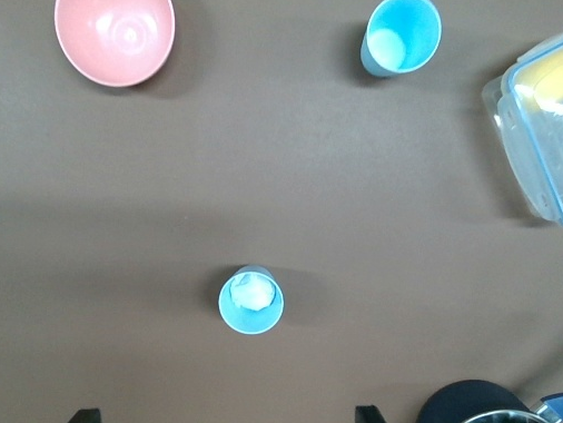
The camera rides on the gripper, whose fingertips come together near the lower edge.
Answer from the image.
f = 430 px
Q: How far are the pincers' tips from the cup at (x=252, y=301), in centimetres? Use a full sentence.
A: From the fingertips, the distance to the cup at (x=252, y=301) comes to 40.8 cm.
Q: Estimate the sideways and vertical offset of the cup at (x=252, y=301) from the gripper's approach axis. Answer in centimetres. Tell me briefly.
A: Move the gripper 0.6 cm right and 4.8 cm down.
